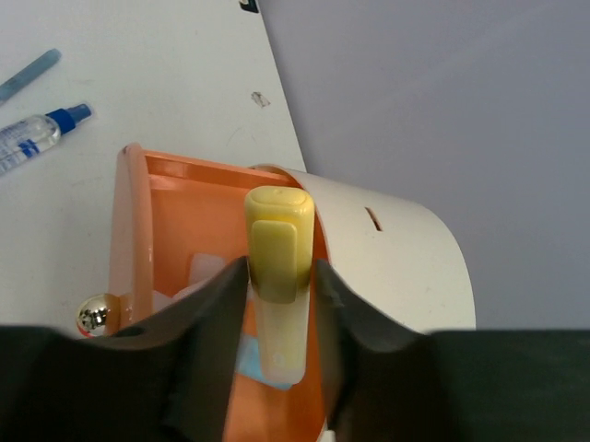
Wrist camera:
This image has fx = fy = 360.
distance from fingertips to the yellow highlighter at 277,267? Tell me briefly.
From the end effector fingertips to the yellow highlighter at 277,267 it is 1.3 cm.
